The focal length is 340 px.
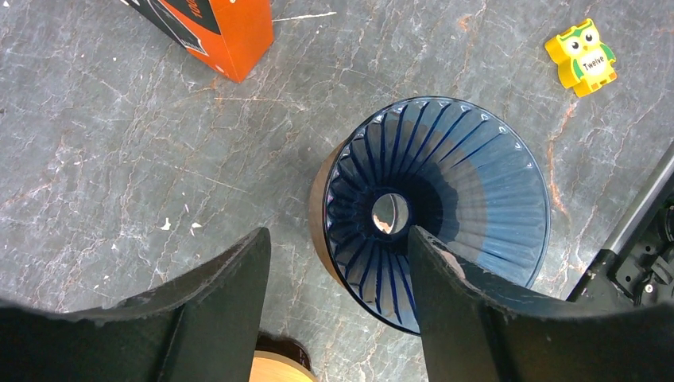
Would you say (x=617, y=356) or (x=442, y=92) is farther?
(x=442, y=92)

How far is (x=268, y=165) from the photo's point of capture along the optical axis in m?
0.317

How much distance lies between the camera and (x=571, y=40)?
352 mm

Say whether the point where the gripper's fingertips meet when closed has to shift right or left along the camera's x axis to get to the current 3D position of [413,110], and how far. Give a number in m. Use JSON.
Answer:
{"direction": "right", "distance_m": 0.033}

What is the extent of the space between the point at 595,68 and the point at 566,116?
53mm

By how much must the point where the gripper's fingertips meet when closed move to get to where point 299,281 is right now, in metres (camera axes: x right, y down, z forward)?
(-0.038, 0.063, 0.165)

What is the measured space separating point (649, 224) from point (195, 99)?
47.8 cm

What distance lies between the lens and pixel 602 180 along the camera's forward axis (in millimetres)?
367

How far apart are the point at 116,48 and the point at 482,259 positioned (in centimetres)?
34.3

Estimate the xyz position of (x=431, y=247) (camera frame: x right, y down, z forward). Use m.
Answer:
(0.030, 0.019, 0.115)

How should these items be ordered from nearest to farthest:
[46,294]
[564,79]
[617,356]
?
1. [617,356]
2. [46,294]
3. [564,79]

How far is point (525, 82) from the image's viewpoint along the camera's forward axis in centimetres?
36.1

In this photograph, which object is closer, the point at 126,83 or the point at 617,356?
the point at 617,356

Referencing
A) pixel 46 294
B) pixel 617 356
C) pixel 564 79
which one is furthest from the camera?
pixel 564 79

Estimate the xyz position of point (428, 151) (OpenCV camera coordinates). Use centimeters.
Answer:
(4.6, -2.1, 18.3)

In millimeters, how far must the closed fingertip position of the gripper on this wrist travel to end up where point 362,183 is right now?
55

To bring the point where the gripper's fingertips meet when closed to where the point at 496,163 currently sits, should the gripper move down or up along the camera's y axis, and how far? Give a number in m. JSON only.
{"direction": "up", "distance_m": 0.032}

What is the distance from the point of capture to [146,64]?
0.307 meters

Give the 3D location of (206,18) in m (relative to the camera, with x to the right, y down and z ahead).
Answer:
(-0.086, -0.109, 0.215)

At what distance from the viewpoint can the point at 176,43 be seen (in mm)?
312

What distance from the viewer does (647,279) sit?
355mm

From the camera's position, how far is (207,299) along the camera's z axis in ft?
0.258

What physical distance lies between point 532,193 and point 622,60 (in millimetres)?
360

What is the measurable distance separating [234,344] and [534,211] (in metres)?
0.129

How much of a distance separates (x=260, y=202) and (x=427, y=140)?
18.6 centimetres

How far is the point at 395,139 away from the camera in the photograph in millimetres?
173
